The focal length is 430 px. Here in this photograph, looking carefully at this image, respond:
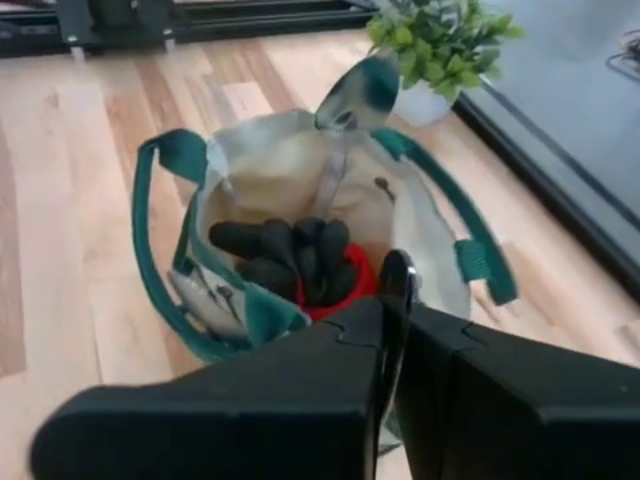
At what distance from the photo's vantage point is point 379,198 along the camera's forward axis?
27.6 centimetres

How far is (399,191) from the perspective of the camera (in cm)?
26.5

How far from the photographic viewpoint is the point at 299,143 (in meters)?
0.272

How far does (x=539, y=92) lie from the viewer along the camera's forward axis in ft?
8.327

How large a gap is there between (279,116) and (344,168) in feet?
0.169

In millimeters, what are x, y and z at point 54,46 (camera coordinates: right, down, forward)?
(-314, -229, 528)

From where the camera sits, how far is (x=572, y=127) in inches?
92.27

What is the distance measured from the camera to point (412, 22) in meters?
0.429

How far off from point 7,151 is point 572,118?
2.707 meters

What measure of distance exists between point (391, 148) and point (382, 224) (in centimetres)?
4.7

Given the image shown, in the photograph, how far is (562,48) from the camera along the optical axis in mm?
2927

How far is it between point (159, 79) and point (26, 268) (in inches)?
11.07

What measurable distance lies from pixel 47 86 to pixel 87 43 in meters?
0.072

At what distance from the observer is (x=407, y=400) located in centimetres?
8.1

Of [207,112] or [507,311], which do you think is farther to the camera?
[207,112]

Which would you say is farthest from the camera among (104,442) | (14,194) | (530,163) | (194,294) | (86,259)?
(530,163)

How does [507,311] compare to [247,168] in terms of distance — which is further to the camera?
[507,311]

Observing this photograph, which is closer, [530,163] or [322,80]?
[530,163]

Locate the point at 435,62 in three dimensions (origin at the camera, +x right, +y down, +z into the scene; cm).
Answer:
(11.5, -17.7, 42.6)

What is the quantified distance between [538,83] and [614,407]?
120.02 inches

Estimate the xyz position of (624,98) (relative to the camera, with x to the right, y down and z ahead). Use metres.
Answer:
(1.912, -0.891, 2.606)

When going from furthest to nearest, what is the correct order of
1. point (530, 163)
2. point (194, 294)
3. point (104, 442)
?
point (530, 163)
point (194, 294)
point (104, 442)

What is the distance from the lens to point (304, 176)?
277 millimetres
